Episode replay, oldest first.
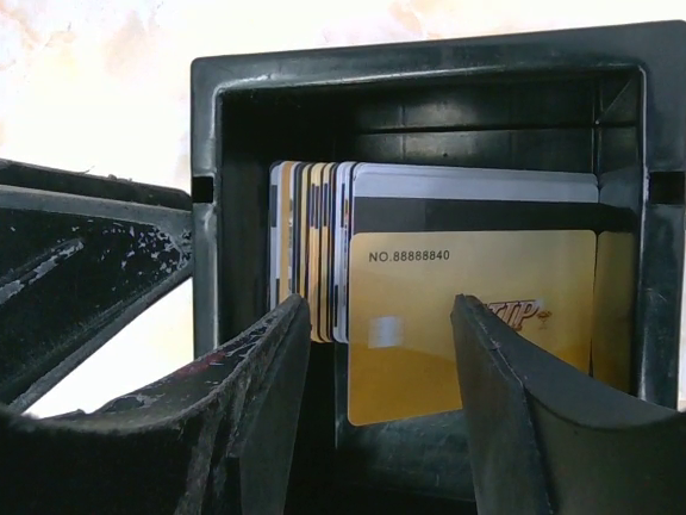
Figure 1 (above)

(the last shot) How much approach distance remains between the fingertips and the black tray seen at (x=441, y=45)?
about 3.1 cm

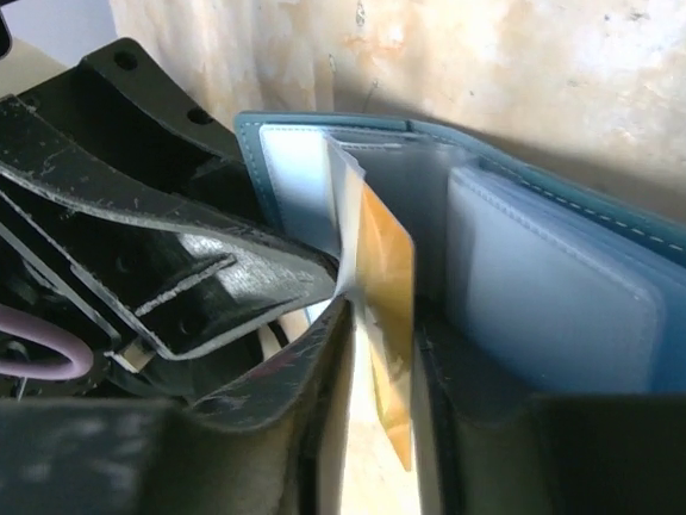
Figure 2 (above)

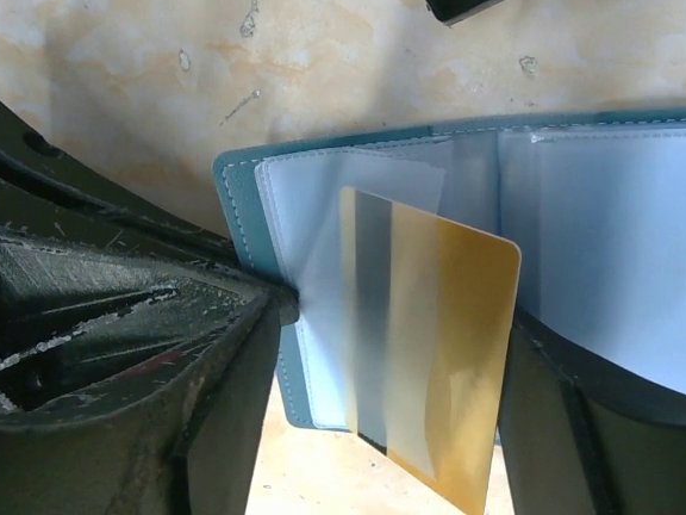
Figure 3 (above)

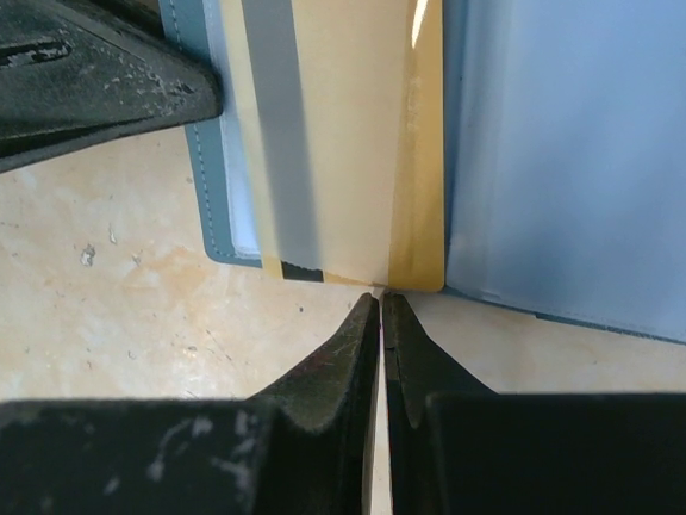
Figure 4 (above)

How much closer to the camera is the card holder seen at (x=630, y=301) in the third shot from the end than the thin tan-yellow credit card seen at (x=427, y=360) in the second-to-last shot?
6.4 cm

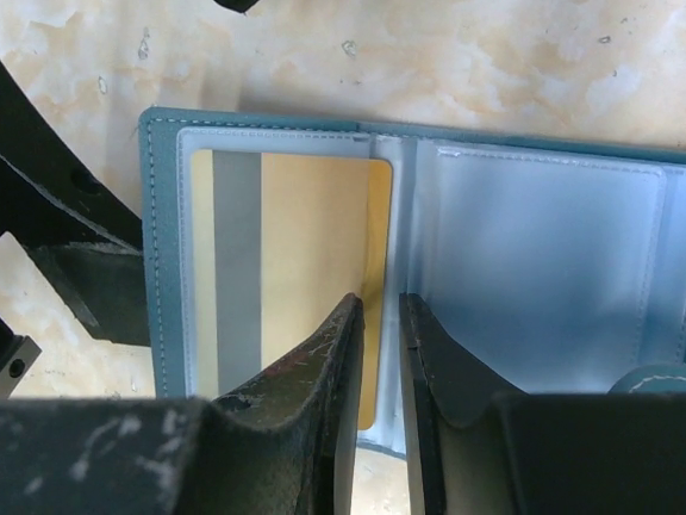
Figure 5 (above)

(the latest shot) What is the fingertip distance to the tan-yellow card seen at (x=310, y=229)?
about 3.0 cm

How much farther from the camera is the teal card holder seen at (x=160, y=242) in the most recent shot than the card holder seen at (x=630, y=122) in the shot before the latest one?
3.4 cm

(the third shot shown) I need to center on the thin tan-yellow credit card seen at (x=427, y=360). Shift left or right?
right

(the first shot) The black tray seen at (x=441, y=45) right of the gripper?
yes

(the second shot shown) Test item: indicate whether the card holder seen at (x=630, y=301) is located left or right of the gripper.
right

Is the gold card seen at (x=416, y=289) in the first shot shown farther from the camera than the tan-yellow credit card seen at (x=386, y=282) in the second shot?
yes

